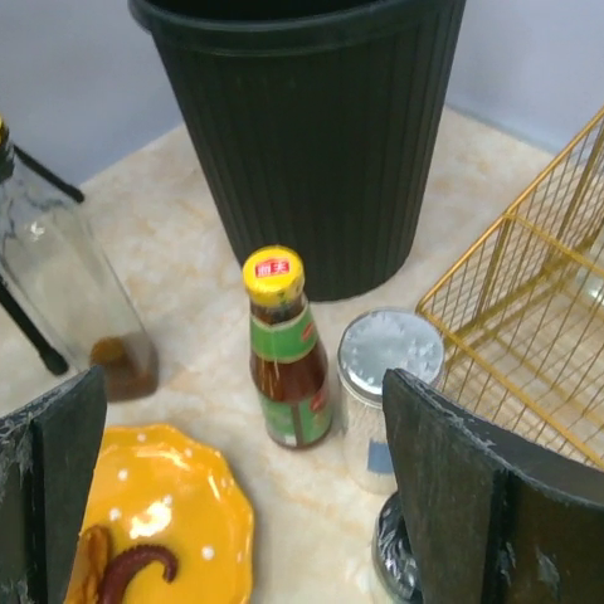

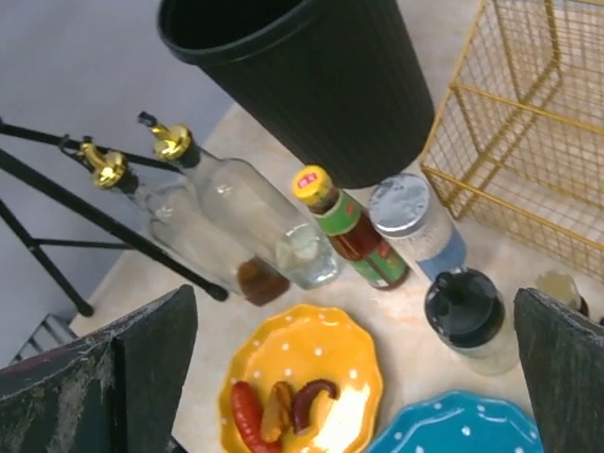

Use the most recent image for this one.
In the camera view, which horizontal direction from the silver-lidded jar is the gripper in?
left
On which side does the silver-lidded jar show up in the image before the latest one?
right
